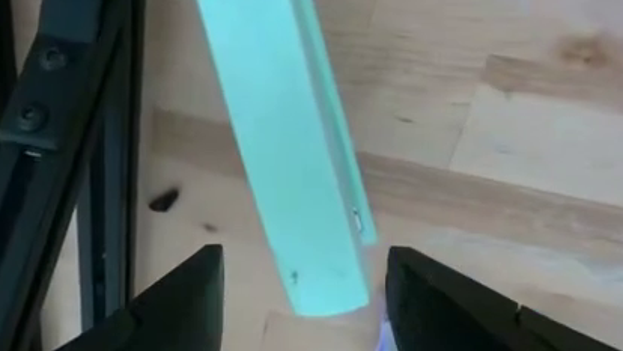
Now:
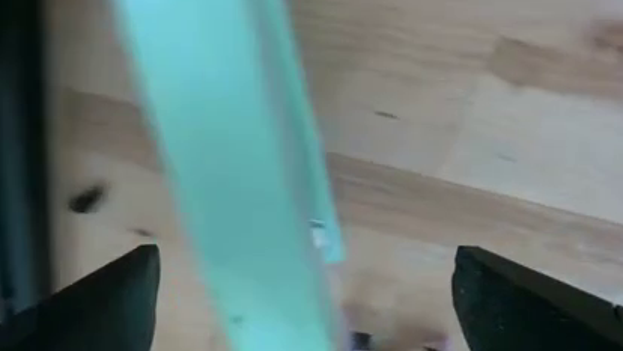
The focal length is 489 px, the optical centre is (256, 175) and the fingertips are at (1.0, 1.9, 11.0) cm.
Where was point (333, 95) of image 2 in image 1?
[362, 106]
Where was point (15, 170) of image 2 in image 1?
[116, 172]
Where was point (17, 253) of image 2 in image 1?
[110, 243]
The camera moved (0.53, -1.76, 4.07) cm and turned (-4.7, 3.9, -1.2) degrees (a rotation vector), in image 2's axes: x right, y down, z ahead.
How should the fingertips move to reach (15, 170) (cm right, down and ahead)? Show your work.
Match in image 1: (116, 172)
Lens distortion: small
Corrected for the turn = (116, 172) rotated by (4.7, -3.9, 1.2) degrees = (79, 128)
Shift in x = 79 − 15 = 64 px
Pixels from centre = 79 − 256 = -177 px
Depth = (focal length × move right − pixels from centre × move ahead) ÷ shift = (489 × 0.53 − (-177) × 4.07) ÷ 64 = (259.17 − (-720.39)) ÷ 64 = 979.56 ÷ 64 = 15.3 cm
Right of the camera = (x − centre x) × depth ÷ focal length = (15 − 256) × 15.3 ÷ 489 = -7.5 cm
Down from the camera = (y − centre y) × depth ÷ focal length = (170 − 175) × 15.3 ÷ 489 = -0.2 cm
Offset = (right, down, depth) − fingertips = (-7.5, -0.2, 15.3) − (1.0, 1.9, 11.0) = (-8.5, -2.1, 4.3) cm
Is that point where the fingertips would close? no
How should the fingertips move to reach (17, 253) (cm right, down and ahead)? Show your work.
Match in image 1: (110, 243)
Lens distortion: small
Corrected for the turn = (110, 243) rotated by (4.7, -3.9, 1.2) degrees = (73, 200)
Shift in x = 73 − 17 = 56 px
Pixels from centre = 73 − 256 = -183 px
Depth = (focal length × move right − pixels from centre × move ahead) ÷ shift = (489 × 0.53 − (-183) × 4.07) ÷ 56 = (259.17 − (-744.81)) ÷ 56 = 1003.98 ÷ 56 = 17.9 cm
Right of the camera = (x − centre x) × depth ÷ focal length = (17 − 256) × 17.9 ÷ 489 = -8.7 cm
Down from the camera = (y − centre y) × depth ÷ focal length = (253 − 175) × 17.9 ÷ 489 = 2.9 cm
Offset = (right, down, depth) − fingertips = (-8.7, 2.9, 17.9) − (1.0, 1.9, 11.0) = (-9.7, 1.0, 6.9) cm
Is that point where the fingertips would close? no
